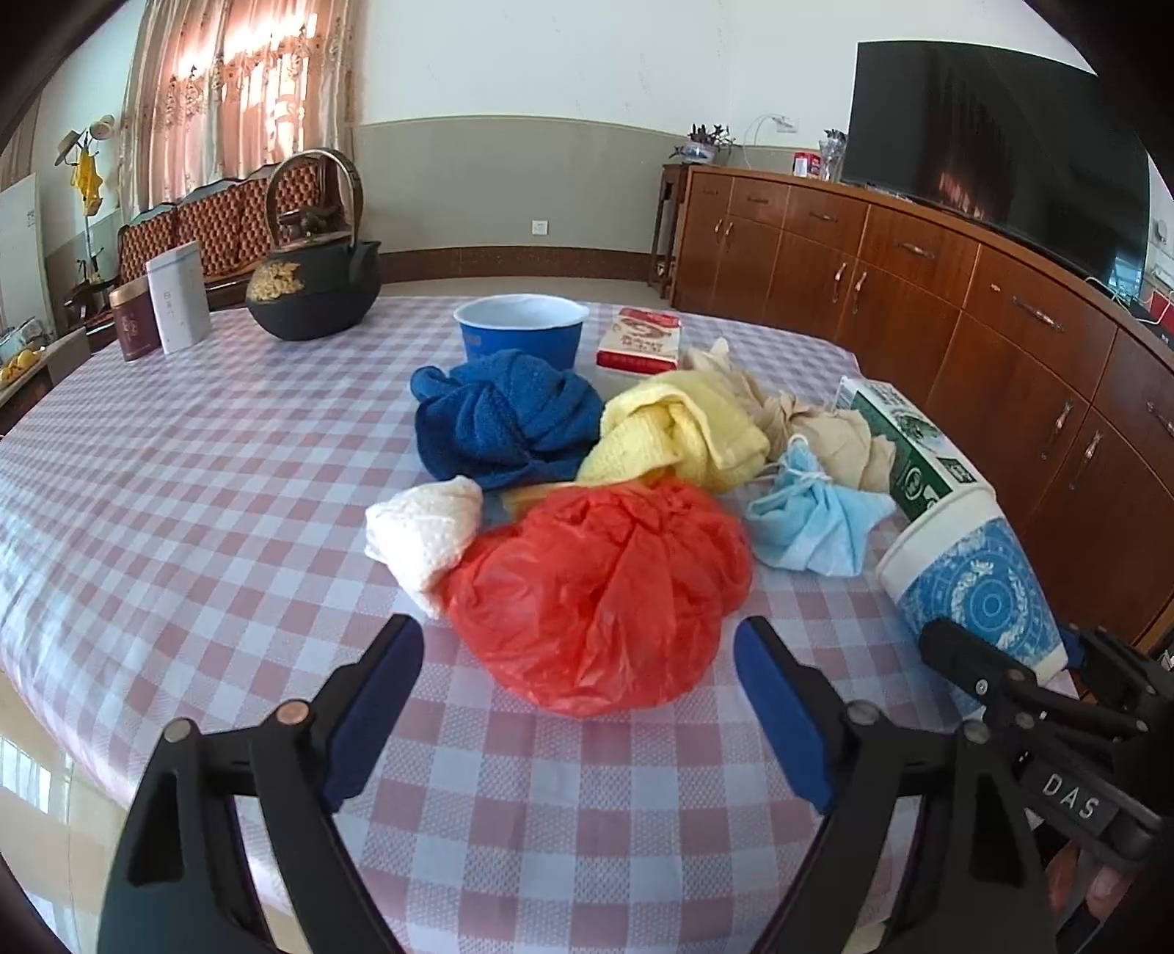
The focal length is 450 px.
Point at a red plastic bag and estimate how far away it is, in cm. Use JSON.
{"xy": [602, 595], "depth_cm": 11.4}
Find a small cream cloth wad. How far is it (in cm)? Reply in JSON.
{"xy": [426, 529], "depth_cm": 13.2}
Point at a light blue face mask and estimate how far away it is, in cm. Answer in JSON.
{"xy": [815, 522], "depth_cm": 16.8}
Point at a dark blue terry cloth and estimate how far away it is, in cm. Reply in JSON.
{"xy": [507, 419], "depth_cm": 20.1}
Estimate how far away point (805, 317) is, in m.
1.199
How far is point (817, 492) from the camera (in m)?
0.179
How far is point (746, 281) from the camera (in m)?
1.463
